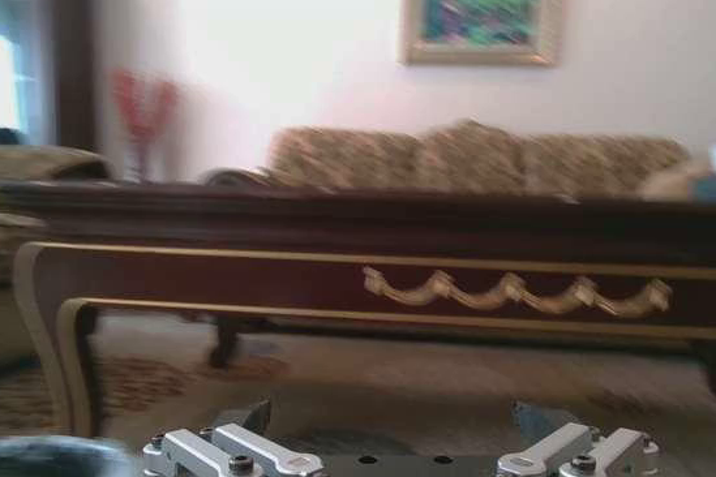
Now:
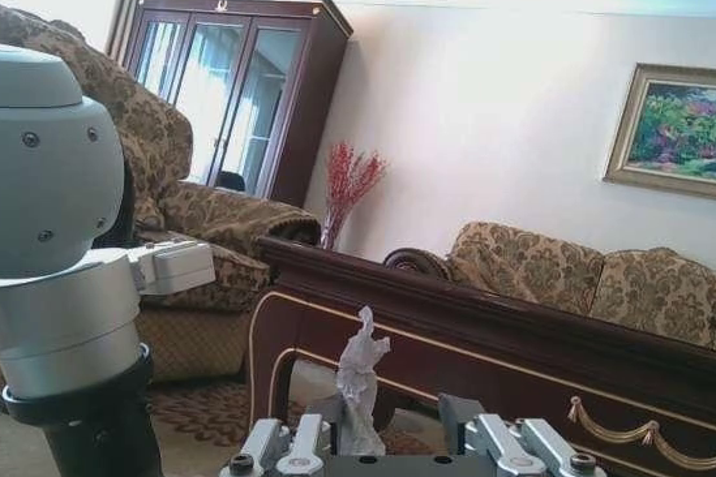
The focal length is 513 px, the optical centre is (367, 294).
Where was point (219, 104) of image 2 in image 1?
out of view
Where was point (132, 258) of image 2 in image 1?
out of view
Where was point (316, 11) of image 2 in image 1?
out of view
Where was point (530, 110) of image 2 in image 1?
[316, 1]
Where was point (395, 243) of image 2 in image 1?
[209, 168]
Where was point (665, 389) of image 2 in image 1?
[449, 240]
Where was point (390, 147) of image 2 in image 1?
[179, 66]
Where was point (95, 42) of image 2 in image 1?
out of view
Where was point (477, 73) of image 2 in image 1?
out of view
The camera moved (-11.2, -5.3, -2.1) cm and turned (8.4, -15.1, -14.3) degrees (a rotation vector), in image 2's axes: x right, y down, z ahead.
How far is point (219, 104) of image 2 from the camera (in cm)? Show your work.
Match in image 1: out of view, so can't triangulate
Depth by eye ≈ 331.9 cm
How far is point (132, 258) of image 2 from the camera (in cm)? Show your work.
Match in image 1: out of view, so can't triangulate
Depth by eye ≈ 27.4 cm
